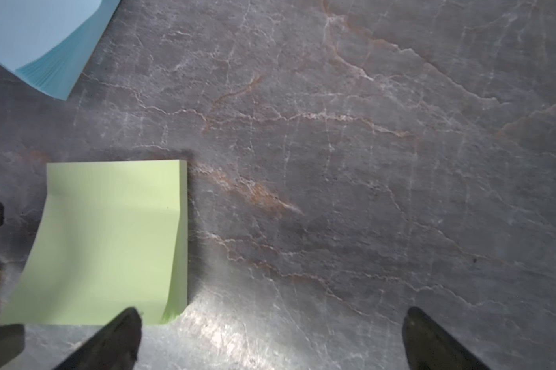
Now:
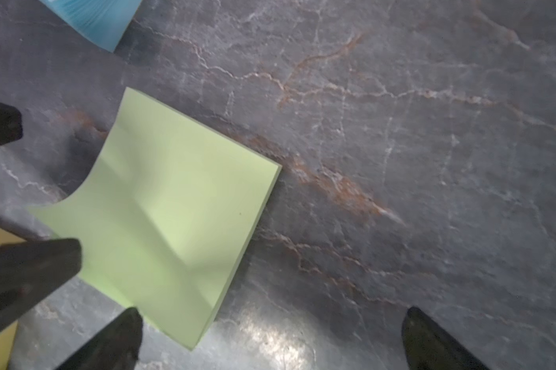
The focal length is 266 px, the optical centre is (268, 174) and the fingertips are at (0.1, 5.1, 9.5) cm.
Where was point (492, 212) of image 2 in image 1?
[362, 197]
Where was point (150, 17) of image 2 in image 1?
[96, 71]
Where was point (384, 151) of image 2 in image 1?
[284, 160]
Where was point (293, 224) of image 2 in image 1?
[221, 224]
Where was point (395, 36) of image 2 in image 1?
[284, 76]
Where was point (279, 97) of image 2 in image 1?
[203, 126]
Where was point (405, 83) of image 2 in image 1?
[293, 109]
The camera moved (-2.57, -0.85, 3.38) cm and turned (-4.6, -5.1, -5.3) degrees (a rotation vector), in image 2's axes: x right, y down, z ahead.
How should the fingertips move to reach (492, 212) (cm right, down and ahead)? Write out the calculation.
Same point in image 1: (362, 197)
Lens distortion: small
With the camera's turn undone = (362, 197) rotated by (4.6, 5.1, 5.3) degrees = (387, 186)
Shift in x = 387 - 492 = -105 px
Pixels from centre = 387 - 268 = 119 px
Depth = (focal length * move right - pixels from centre * move ahead) / shift = (266 * (-2.57) - 119 * 3.38) / (-105) = (-683.62 - 402.22) / (-105) = -1085.84 / (-105) = 10.3 cm
Right of the camera = (x - centre x) * depth / focal length = (492 - 268) * 10.3 / 266 = 8.7 cm
Down from the camera = (y - centre y) * depth / focal length = (212 - 174) * 10.3 / 266 = 1.5 cm
Offset = (right, down, depth) - fingertips = (8.7, 1.5, 10.3) - (0.1, 5.1, 9.5) = (8.6, -3.6, 0.8) cm
Between the fingers? no
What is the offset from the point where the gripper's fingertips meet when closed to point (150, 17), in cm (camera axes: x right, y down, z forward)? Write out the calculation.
Same point in image 1: (96, 71)
Lens distortion: small, but non-square pixels can throw off triangulation
Depth ~ 12.9 cm
Right of the camera ~ -5.8 cm
Down from the camera ~ -7.1 cm
Offset = (right, down, depth) - fingertips = (-5.8, -7.1, 12.9) - (0.1, 5.1, 9.5) = (-5.9, -12.2, 3.4) cm
Between the fingers? no
